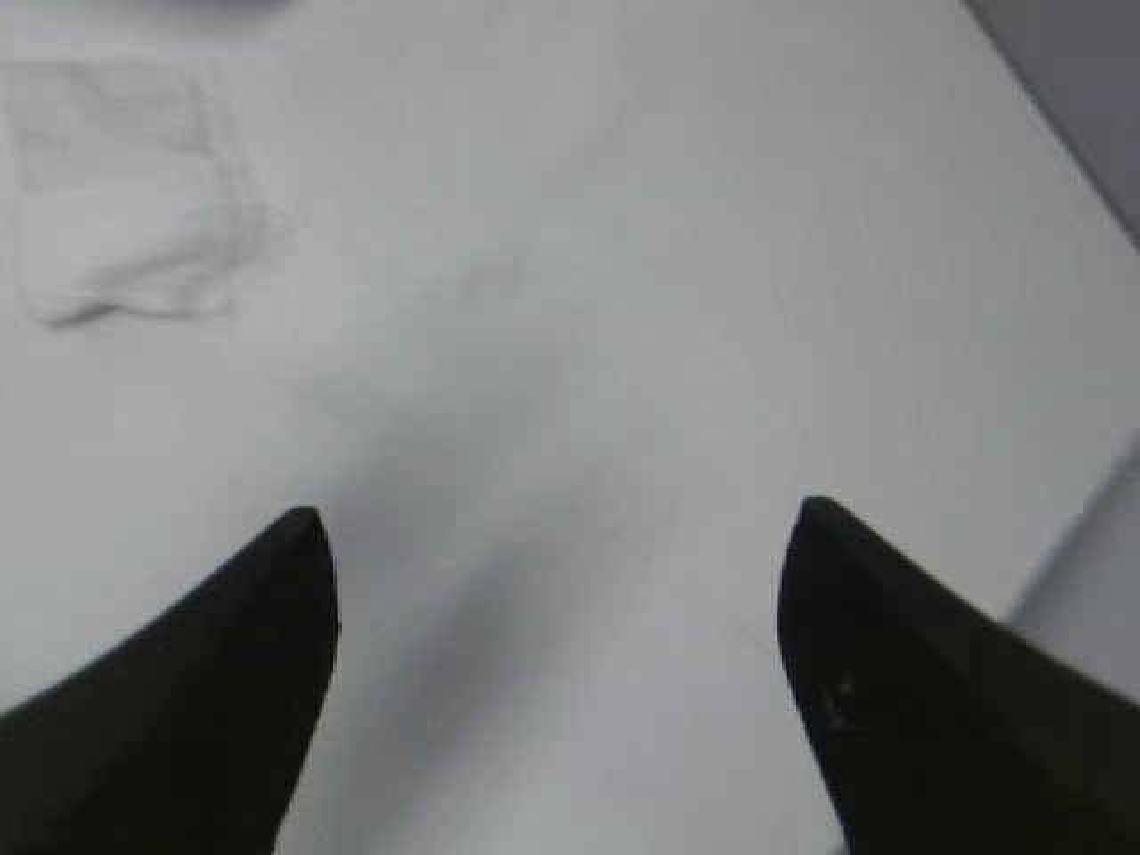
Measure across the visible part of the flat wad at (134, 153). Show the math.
Physical size ≈ 8.2 cm
Endpoints: (127, 57), (146, 315)
Size in pixels = sqrt((146 - 127)^2 + (315 - 57)^2) = 259 px
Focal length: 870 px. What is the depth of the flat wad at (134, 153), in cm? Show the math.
Distance = focal length * physical size / size in pixels = 870 * 8.2 / 259 = 27.5 cm
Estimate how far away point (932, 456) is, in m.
0.447
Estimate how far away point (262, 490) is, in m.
0.321
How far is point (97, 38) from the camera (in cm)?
27.6
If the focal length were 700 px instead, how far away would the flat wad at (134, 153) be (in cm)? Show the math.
Distance = focal length * physical size / size in pixels = 700 * 8.2 / 259 = 22.2 cm
